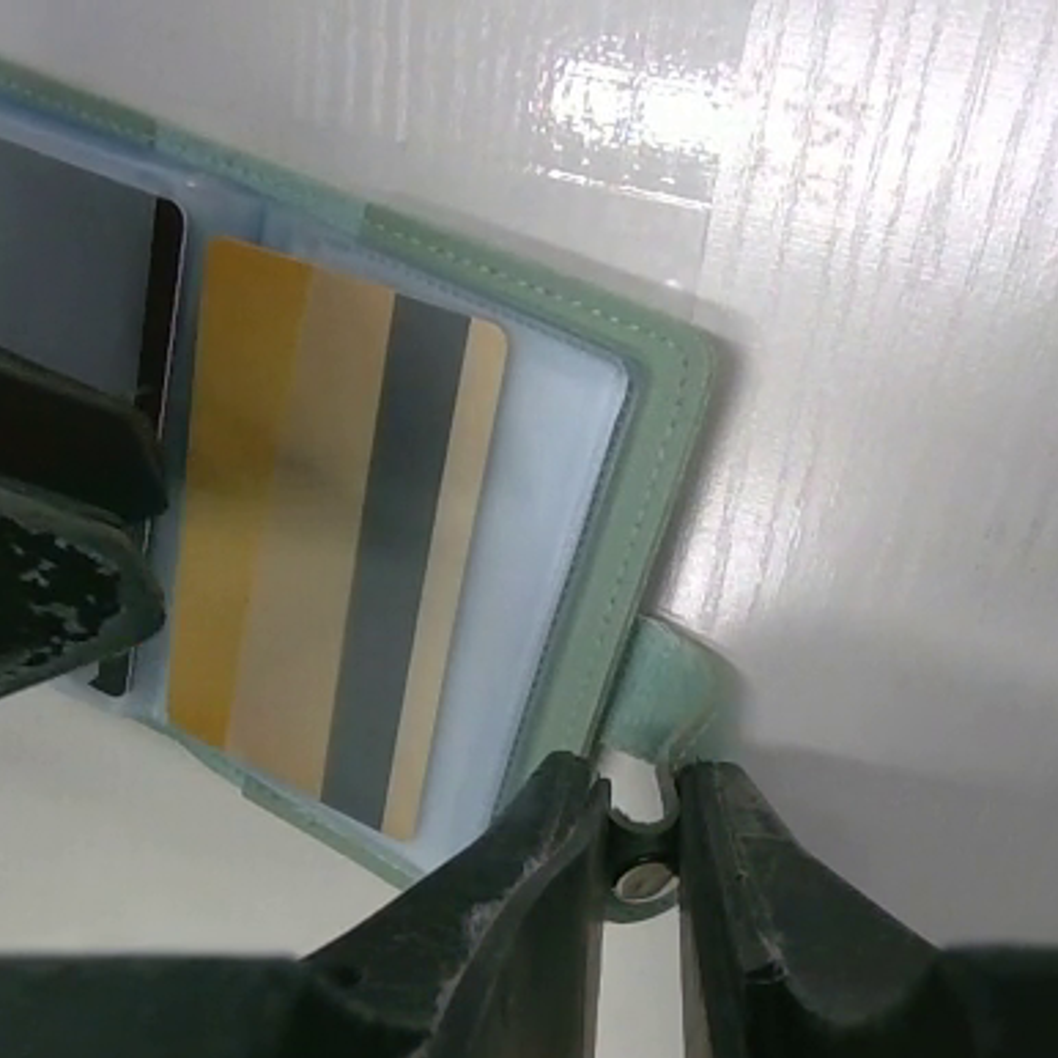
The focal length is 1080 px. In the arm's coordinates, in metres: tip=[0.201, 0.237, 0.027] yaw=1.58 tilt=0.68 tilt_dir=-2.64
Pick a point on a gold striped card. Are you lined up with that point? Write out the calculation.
Gold striped card: at (343, 390)
Where the gripper would land if lowered straight down: (678, 750)
Gap right in the picture ≈ -0.053 m
Gap up in the picture ≈ 0.051 m
Picture right, in the arm's axes = (cos(yaw), sin(yaw)) = (cos(1.58), sin(1.58)) = (-0.009, 1.000)
Picture up, in the arm's axes = (-sin(yaw), cos(yaw)) = (-1.000, -0.009)
Move = gap right · picture right + gap up · picture up = -0.053 · (-0.009, 1.000) + 0.051 · (-1.000, -0.009) = (-0.051, -0.053) m
New position = tip + move = (0.201, 0.237) + (-0.051, -0.053) = (0.150, 0.184) m
Distance to move = √((-0.051)² + (-0.053)²) = 0.074 m
Lined up (within 0.02 m)? 0.074 ≥ 0.02, so no
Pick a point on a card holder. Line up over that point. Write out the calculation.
Card holder: at (50, 220)
Where the gripper would land if lowered straight down: (678, 750)
Gap right in the picture ≈ -0.107 m
Gap up in the picture ≈ 0.078 m
Picture right, in the arm's axes = (cos(yaw), sin(yaw)) = (cos(1.58), sin(1.58)) = (-0.009, 1.000)
Picture up, in the arm's axes = (-sin(yaw), cos(yaw)) = (-1.000, -0.009)
Move = gap right · picture right + gap up · picture up = -0.107 · (-0.009, 1.000) + 0.078 · (-1.000, -0.009) = (-0.077, -0.108) m
New position = tip + move = (0.201, 0.237) + (-0.077, -0.108) = (0.124, 0.129) m
Distance to move = √((-0.077)² + (-0.108)²) = 0.133 m
Already lined up (within 0.02 m)? 0.133 ≥ 0.02, so no
